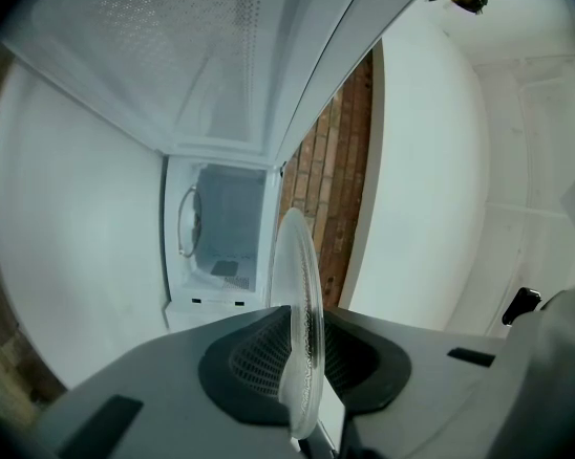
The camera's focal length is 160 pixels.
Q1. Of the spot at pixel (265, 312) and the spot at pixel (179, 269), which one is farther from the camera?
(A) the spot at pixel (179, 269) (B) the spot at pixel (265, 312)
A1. A

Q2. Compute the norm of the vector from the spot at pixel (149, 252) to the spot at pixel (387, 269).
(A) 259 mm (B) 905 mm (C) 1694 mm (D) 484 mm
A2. B

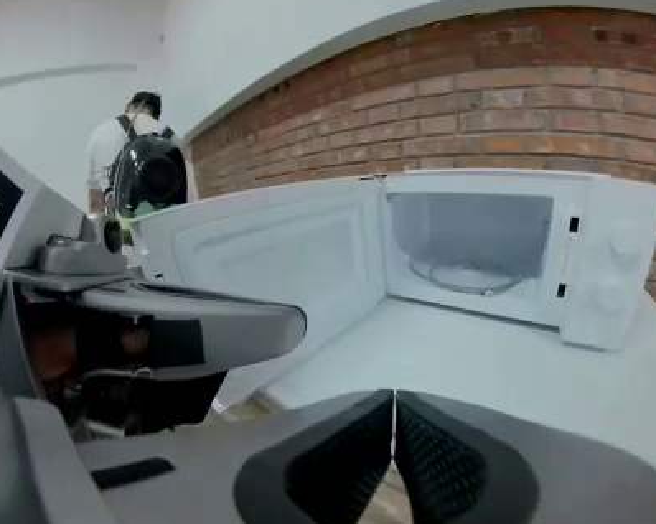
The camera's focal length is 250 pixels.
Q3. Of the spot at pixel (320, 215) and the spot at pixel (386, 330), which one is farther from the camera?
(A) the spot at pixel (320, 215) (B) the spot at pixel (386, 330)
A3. B

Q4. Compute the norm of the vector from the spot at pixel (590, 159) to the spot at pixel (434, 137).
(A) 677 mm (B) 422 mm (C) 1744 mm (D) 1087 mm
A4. B

